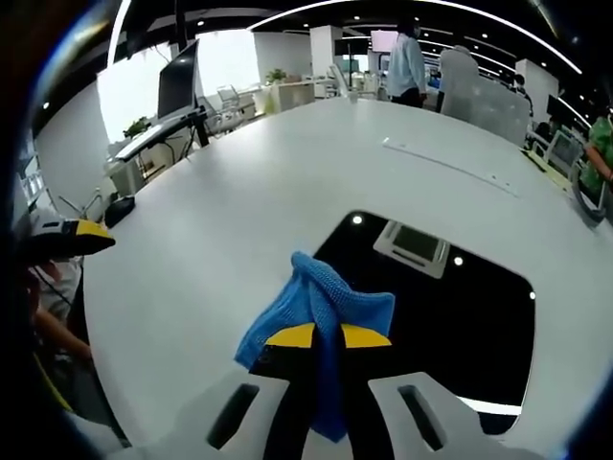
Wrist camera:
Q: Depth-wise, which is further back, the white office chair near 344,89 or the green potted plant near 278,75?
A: the green potted plant
